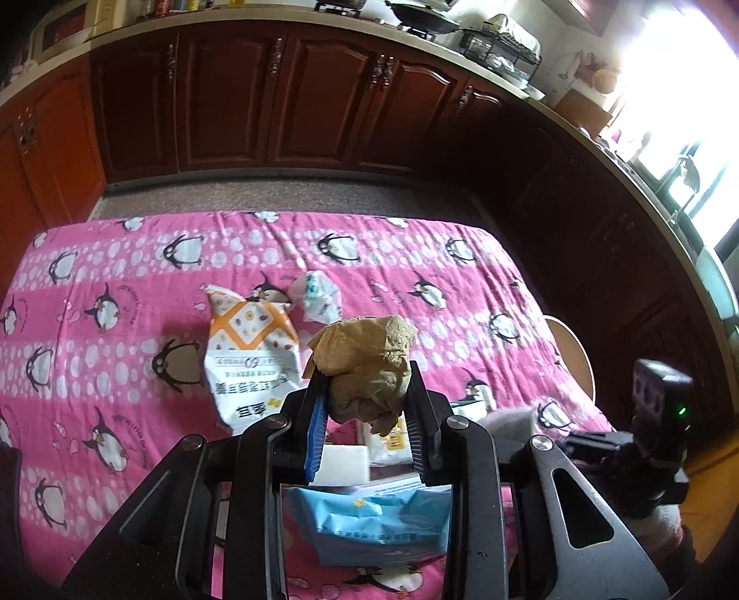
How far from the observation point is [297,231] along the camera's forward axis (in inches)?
13.52

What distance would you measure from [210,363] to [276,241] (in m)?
0.181

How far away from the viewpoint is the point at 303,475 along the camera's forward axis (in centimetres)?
6.4

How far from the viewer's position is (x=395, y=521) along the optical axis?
139mm

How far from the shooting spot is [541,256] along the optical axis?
1213mm

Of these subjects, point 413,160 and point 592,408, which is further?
point 413,160

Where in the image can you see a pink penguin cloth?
(116,277)

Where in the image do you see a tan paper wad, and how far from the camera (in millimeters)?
(365,365), 104 millimeters

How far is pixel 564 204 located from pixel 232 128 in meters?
1.489

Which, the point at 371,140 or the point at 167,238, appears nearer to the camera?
the point at 167,238

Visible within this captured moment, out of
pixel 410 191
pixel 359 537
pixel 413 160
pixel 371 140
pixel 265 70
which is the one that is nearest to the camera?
pixel 359 537

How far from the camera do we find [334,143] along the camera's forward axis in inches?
44.45

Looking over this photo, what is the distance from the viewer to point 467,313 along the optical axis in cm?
35.4

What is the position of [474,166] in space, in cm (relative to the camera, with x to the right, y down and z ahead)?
(63.3, -79.4, 144.8)

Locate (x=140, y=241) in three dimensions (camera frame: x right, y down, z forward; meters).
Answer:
(-0.276, -0.075, 0.262)

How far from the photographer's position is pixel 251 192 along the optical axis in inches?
44.43

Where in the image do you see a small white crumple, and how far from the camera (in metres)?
(317, 296), 0.260 metres

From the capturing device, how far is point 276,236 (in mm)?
329

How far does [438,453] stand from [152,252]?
34.6 centimetres

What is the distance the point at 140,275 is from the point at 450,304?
377 mm
